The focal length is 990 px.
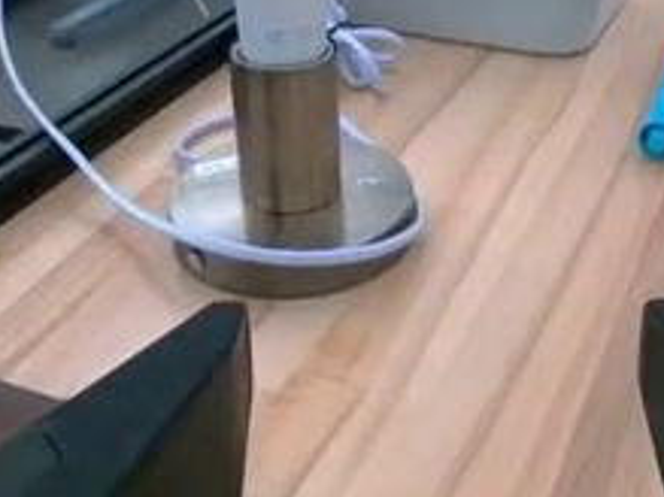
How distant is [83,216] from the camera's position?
1.389 ft

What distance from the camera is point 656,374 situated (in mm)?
103

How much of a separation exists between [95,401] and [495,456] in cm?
23.3

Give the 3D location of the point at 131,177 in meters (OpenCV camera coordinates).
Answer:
(-0.090, -0.033, 0.446)

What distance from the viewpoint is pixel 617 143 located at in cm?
45.7

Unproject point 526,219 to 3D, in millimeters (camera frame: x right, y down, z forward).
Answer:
(81, -12, 405)

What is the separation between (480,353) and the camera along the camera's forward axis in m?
0.34

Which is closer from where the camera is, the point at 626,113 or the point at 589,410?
the point at 589,410

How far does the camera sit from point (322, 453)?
0.992ft

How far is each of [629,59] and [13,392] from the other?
0.43 metres

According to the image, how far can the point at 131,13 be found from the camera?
119.38 inches

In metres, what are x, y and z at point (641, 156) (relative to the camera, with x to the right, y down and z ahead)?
(0.143, -0.043, 0.445)

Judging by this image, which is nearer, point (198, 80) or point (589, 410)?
point (589, 410)

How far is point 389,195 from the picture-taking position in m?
0.40

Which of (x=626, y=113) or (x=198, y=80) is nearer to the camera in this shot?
(x=626, y=113)

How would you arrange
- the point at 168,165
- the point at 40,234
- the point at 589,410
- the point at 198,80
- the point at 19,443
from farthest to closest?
the point at 198,80 > the point at 168,165 > the point at 40,234 > the point at 589,410 > the point at 19,443

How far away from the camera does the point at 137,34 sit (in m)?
2.88

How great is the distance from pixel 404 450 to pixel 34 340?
0.466ft

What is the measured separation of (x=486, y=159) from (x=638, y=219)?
0.255 ft

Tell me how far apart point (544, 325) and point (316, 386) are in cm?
8.4

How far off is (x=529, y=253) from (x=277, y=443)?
0.14 m

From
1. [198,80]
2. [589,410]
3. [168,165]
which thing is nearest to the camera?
[589,410]

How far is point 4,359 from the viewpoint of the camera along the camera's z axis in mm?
347
